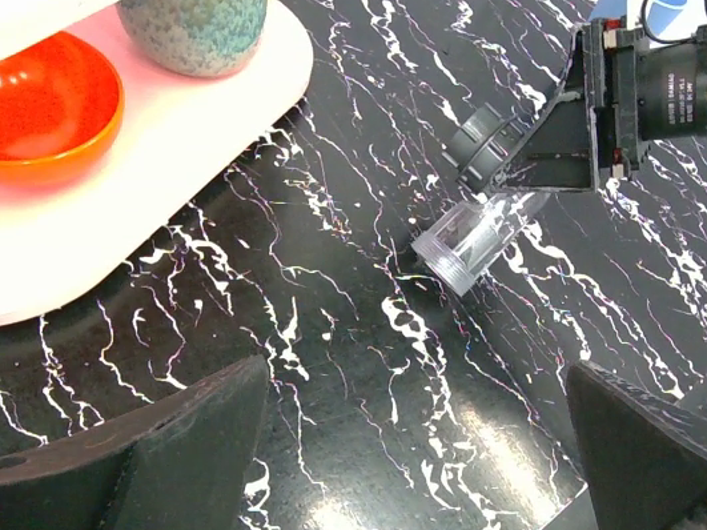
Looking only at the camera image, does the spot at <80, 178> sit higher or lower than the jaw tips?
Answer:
higher
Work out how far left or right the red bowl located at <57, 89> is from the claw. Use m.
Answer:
left by 0.228 m
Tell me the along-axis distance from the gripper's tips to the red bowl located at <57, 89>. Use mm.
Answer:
227 mm
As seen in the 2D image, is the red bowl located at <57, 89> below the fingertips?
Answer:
no
